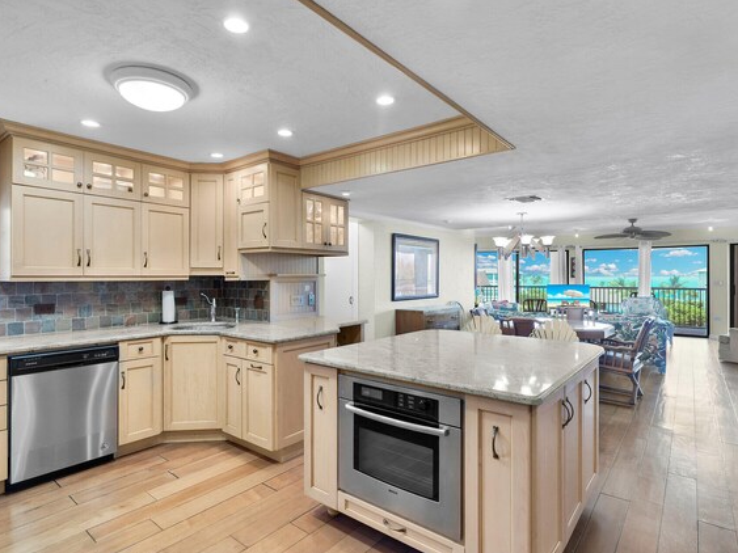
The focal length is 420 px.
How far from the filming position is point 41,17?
5.31 ft

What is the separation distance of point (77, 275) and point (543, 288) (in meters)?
9.98

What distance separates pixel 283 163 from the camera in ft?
11.7

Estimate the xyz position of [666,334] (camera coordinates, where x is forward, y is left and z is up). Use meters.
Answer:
(5.82, -4.10, -0.81)

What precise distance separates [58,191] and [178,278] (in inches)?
43.1

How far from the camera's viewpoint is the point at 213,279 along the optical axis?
4323 mm

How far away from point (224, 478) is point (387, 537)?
122cm

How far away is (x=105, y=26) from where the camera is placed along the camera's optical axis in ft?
5.50

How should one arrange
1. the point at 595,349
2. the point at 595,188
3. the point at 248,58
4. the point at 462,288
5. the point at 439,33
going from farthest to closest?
1. the point at 462,288
2. the point at 595,188
3. the point at 595,349
4. the point at 248,58
5. the point at 439,33

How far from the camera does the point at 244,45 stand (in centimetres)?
180

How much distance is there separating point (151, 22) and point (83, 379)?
2.36m

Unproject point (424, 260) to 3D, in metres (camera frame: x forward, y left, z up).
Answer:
(7.53, -0.99, 0.29)

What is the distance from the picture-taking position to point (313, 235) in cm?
393

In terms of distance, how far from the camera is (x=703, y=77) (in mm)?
1758

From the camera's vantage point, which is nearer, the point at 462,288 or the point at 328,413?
the point at 328,413

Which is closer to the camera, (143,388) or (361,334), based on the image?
(143,388)

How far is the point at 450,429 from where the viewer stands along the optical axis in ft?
5.81

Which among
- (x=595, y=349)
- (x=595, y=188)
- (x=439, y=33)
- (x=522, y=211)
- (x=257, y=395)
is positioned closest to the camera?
(x=439, y=33)

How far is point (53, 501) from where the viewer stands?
247 centimetres

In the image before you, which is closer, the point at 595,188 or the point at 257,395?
the point at 257,395

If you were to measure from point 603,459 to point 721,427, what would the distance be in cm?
147

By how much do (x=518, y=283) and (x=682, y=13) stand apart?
9.84 meters

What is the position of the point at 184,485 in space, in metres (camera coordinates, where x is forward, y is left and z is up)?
(2.68, 1.20, -1.36)
